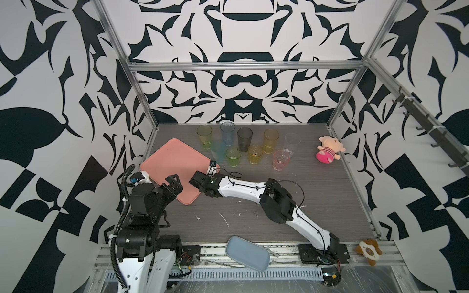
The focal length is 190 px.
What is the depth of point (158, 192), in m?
0.600
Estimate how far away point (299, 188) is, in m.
0.580
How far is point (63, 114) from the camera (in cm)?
60.9
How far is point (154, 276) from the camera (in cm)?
56.1
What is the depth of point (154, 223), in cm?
48.5
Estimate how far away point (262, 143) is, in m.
1.037
